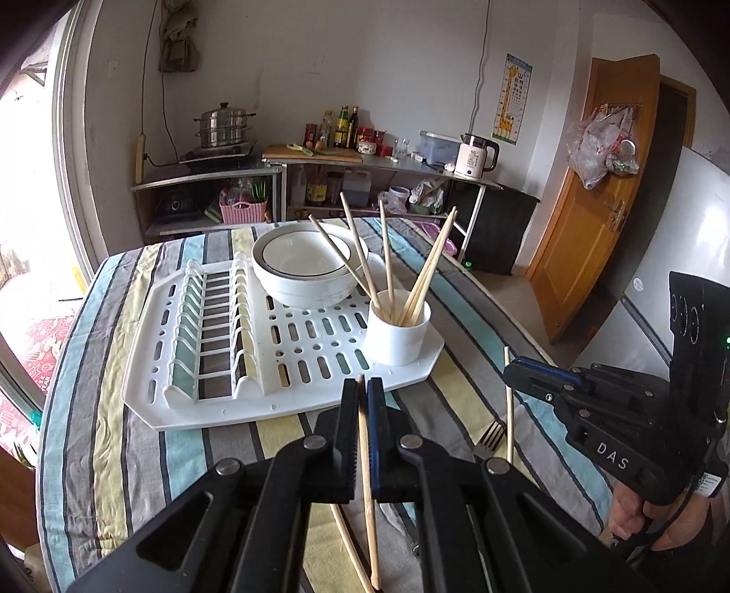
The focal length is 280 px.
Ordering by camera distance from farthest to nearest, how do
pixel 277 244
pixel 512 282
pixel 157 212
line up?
pixel 512 282 → pixel 157 212 → pixel 277 244

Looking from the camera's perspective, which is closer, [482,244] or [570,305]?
[570,305]

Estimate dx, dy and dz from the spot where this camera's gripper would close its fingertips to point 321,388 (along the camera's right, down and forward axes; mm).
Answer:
(-40, 43, 152)

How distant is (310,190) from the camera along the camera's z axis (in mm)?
1428

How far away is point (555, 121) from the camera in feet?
4.110

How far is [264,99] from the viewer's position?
1.128 m

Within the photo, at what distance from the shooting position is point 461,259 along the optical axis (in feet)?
5.109

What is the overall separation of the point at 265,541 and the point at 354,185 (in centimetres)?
160.3

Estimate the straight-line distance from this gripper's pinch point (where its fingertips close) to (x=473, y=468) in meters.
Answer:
0.071

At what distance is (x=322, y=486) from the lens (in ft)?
0.214

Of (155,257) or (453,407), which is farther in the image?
(155,257)

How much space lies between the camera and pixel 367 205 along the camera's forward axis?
154.8 cm

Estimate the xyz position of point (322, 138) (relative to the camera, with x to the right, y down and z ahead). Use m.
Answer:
(-0.212, -0.965, 1.325)

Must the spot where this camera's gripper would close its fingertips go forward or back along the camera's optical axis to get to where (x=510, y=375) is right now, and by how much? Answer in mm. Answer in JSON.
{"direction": "forward", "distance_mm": 34}

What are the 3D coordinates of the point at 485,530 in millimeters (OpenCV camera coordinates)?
(32, 56, 51)

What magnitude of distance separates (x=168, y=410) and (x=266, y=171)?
1059 millimetres

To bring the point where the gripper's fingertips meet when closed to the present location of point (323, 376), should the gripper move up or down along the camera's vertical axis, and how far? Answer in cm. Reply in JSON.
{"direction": "down", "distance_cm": 3.3}

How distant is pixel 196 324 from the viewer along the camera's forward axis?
32.3cm

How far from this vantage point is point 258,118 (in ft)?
3.905

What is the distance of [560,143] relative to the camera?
4.255ft

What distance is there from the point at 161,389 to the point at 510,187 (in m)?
2.066

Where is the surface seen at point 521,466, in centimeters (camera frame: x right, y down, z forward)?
(17.8, 16.9, 24.0)

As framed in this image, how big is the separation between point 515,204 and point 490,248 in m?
0.389

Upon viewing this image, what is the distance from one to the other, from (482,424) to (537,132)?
220.1 centimetres

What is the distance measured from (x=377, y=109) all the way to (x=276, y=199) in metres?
0.821

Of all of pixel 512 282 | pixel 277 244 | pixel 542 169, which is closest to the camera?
pixel 277 244

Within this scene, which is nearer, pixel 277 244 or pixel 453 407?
pixel 453 407
